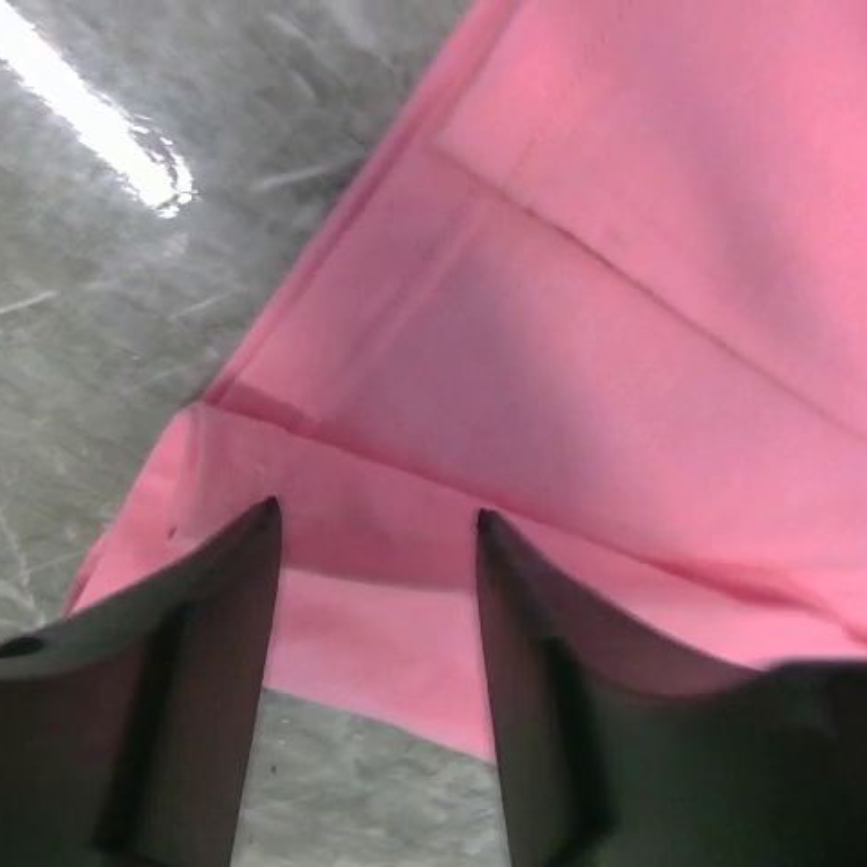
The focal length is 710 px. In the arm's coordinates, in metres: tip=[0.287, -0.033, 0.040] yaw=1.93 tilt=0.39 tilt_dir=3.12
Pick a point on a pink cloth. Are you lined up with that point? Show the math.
Pink cloth: pixel (643, 293)
Where the gripper would land: (365, 456)
Offset right in the picture ≈ 0.065 m
Offset up in the picture ≈ 0.039 m
Picture right, in the arm's axes = (cos(yaw), sin(yaw)) = (cos(1.93), sin(1.93)) = (-0.352, 0.936)
Picture up, in the arm's axes = (-sin(yaw), cos(yaw)) = (-0.936, -0.352)
Move = offset right * picture right + offset up * picture up = 0.065 * (-0.352, 0.936) + 0.039 * (-0.936, -0.352) = (-0.059, 0.047) m
Target = tip + move = (0.287, -0.033) + (-0.059, 0.047) = (0.228, 0.014) m
Distance to move = sqrt((-0.059)^2 + 0.047^2) = 0.075 m
Lined up (within 0.02 m)? 0.075 >= 0.02, so no
